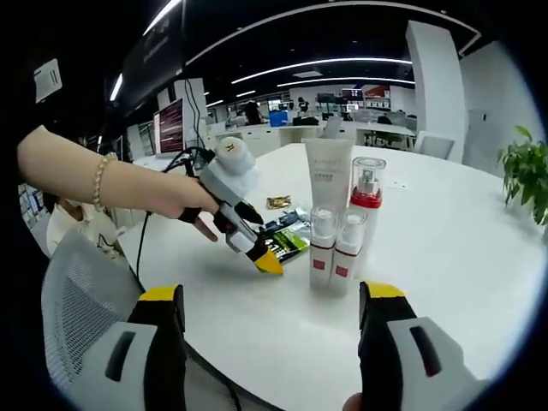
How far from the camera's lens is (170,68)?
405 millimetres

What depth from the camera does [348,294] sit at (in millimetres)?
216

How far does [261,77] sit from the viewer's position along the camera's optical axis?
15.676ft

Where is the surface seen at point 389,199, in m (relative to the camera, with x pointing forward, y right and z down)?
(0.414, 0.316, -0.019)

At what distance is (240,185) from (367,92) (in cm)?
649.8

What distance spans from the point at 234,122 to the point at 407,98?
555.8 cm

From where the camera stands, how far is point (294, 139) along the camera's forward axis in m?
2.951

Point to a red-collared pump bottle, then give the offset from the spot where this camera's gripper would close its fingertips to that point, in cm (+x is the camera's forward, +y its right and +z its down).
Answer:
(366, 193), offset (5.7, 9.6, -7.0)

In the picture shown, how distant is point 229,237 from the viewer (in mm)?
242

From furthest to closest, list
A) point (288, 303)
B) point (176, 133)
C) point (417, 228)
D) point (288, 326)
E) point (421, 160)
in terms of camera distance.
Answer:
point (421, 160) → point (176, 133) → point (417, 228) → point (288, 303) → point (288, 326)

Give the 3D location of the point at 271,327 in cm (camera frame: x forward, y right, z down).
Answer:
(19.3, -0.1, 15.4)

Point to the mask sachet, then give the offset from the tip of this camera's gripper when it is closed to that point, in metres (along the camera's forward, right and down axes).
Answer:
[287, 239], offset (0.211, 0.018, 0.008)

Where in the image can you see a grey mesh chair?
(77, 308)

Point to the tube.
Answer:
[328, 175]

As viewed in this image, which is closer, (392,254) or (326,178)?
(326,178)

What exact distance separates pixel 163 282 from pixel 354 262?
0.319 m

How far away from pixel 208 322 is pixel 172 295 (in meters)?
0.164

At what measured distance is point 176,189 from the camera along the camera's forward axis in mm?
208

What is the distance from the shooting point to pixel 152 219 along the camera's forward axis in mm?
503

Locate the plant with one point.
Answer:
(527, 171)

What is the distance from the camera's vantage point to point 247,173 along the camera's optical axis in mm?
231

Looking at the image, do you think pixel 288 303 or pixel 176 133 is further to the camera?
pixel 176 133
